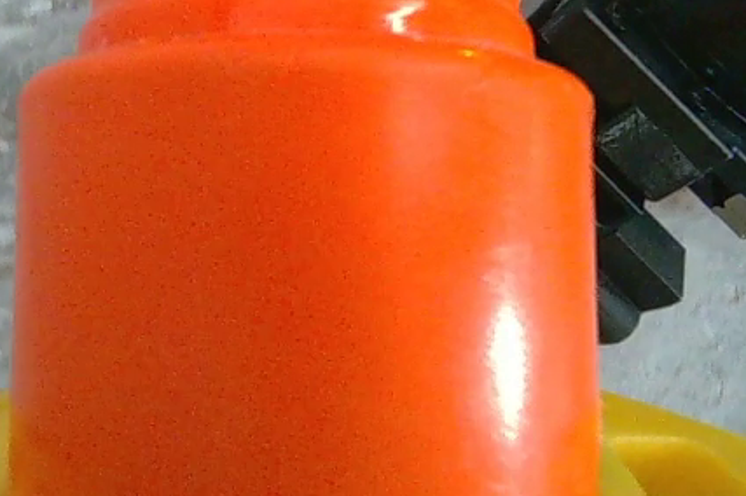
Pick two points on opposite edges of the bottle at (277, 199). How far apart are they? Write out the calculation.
Physical size ≈ 4.6 cm
Edge pixels: (20, 199), (593, 199)
Size in the image = 593 - 20 = 573 px
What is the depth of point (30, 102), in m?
0.054
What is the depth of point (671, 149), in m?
0.134
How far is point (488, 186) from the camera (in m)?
0.046
